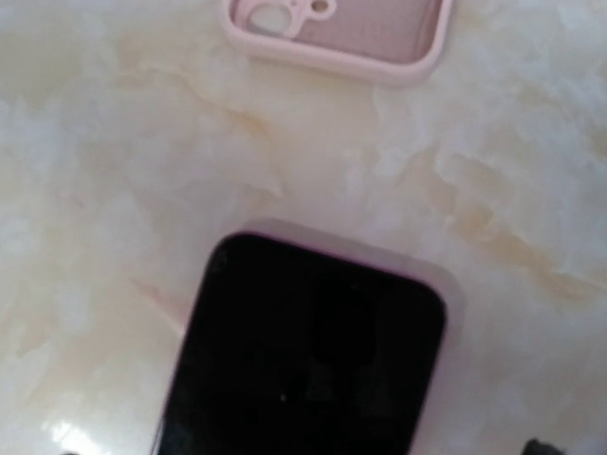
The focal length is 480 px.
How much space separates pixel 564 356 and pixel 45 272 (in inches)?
6.74

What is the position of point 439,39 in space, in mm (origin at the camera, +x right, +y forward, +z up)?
(47, 151, 62)

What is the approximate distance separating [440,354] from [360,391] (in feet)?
0.090

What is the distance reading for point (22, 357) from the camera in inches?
5.81

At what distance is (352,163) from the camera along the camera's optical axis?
0.499ft

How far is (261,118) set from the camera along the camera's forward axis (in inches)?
6.19

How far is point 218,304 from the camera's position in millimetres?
140

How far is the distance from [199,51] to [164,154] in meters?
0.040

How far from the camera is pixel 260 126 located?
0.157 m

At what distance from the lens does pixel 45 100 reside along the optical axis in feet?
0.542

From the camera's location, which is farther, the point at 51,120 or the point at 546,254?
the point at 51,120

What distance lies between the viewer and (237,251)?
142mm

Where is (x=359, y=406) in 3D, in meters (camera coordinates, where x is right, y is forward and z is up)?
(0.017, 0.131, -0.050)

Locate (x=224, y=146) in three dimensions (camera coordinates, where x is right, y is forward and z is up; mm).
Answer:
(-24, 156, 27)

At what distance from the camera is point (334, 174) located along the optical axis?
152 mm

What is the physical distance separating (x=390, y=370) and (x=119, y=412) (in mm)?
85

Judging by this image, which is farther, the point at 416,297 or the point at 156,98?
the point at 156,98

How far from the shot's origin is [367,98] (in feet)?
0.512

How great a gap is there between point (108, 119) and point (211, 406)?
0.337ft

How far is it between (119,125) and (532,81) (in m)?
0.144
